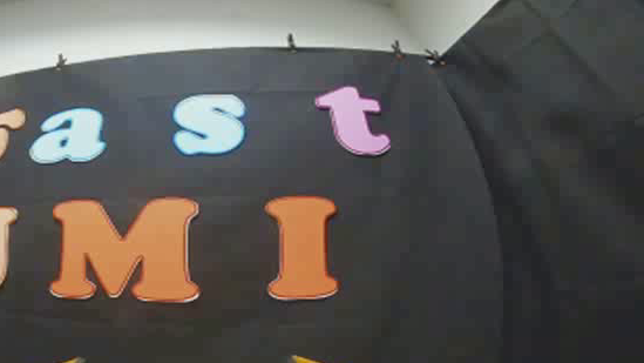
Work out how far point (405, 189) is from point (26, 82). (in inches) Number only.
48.8
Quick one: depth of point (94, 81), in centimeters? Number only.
99.7
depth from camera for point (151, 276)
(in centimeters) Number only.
82.9
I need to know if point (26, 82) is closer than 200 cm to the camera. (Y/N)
Y.
